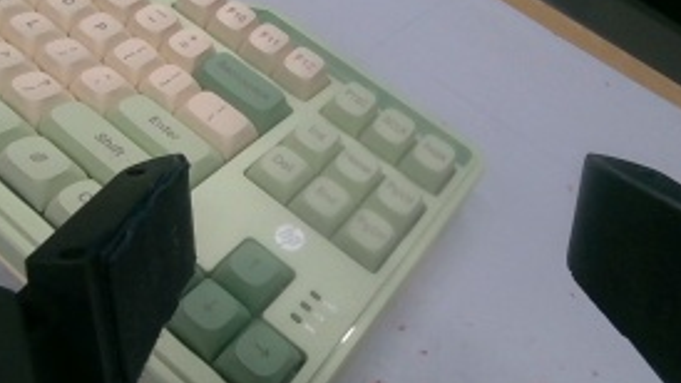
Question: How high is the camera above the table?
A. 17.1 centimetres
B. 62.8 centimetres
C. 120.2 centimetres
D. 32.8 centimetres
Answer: A

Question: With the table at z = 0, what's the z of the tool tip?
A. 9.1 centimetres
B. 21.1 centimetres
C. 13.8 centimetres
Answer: A

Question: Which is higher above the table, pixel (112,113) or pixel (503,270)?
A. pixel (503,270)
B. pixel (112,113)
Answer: B

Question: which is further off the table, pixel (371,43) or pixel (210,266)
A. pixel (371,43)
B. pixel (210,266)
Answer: B

